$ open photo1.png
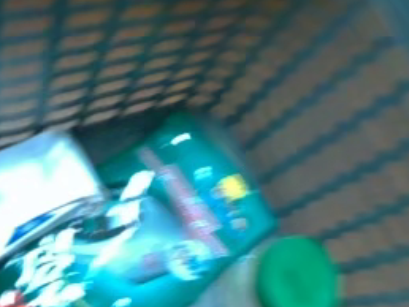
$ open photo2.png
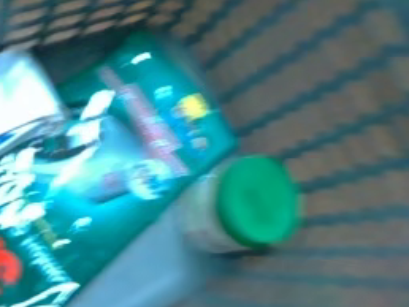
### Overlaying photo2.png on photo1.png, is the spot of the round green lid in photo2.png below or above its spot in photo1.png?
Above

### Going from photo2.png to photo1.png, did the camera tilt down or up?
Up

